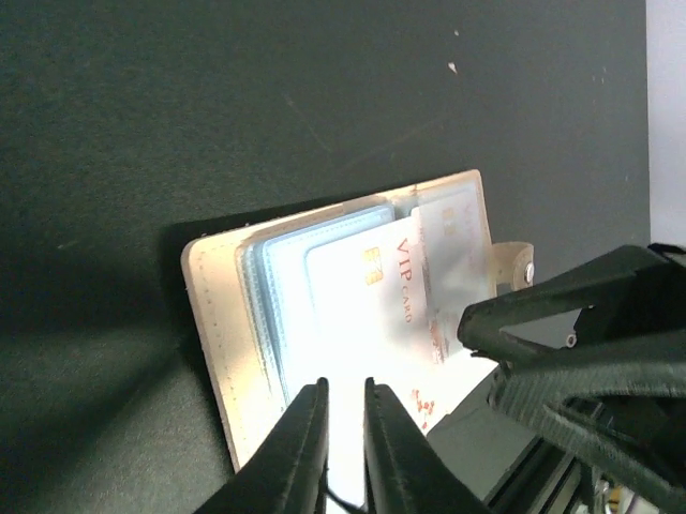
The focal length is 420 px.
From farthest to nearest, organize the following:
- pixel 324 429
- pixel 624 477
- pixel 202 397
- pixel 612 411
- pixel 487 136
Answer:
1. pixel 487 136
2. pixel 612 411
3. pixel 624 477
4. pixel 202 397
5. pixel 324 429

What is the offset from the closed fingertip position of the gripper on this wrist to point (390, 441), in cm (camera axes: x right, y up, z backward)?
(0.7, 0.5, 3.0)

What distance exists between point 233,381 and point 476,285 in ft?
0.432

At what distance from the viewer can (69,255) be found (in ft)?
0.289

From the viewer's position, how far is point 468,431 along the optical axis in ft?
0.695

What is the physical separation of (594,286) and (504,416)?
0.394 ft

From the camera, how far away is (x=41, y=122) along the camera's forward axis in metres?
0.084

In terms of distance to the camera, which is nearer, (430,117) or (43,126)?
(43,126)

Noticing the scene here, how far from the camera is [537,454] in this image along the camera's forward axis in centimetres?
29.1

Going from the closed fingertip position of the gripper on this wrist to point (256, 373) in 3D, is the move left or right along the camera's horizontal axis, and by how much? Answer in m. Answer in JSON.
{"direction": "left", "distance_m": 0.025}

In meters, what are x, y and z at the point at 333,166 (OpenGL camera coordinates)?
(-0.003, 0.032, -0.143)

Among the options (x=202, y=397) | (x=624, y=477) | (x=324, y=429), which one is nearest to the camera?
(x=324, y=429)

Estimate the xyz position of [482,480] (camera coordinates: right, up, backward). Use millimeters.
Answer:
(74, -118, -224)

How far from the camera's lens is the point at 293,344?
122 millimetres

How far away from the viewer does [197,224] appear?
109 mm

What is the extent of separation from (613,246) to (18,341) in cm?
47.3

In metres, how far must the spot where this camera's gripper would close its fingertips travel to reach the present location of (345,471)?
0.056

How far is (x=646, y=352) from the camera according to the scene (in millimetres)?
118

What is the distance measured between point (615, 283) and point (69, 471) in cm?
17.4

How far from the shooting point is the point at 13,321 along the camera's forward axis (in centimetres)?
8.2

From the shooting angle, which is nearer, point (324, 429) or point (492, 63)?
point (324, 429)

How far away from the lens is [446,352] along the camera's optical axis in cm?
18.2

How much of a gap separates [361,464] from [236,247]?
0.284ft

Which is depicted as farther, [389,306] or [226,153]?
[389,306]

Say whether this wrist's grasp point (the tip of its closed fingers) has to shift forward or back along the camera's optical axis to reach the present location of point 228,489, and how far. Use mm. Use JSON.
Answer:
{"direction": "back", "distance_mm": 42}

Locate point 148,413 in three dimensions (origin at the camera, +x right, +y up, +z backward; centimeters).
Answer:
(-4.7, -3.7, -10.0)

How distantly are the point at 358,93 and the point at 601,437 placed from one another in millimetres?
139
